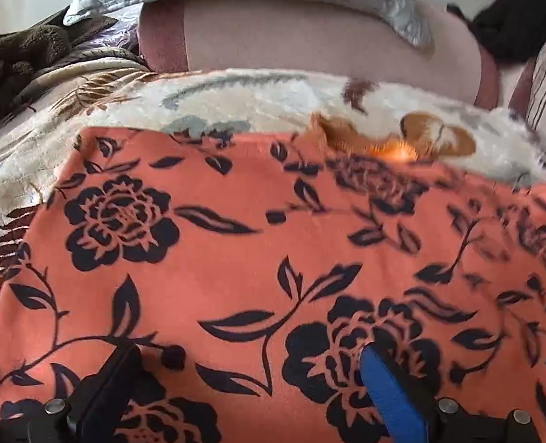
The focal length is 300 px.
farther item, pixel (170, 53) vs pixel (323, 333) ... pixel (170, 53)
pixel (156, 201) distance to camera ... 0.17 metres
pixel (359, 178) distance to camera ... 0.20 metres
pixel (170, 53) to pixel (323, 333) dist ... 0.53 metres
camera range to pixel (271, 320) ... 0.12 metres
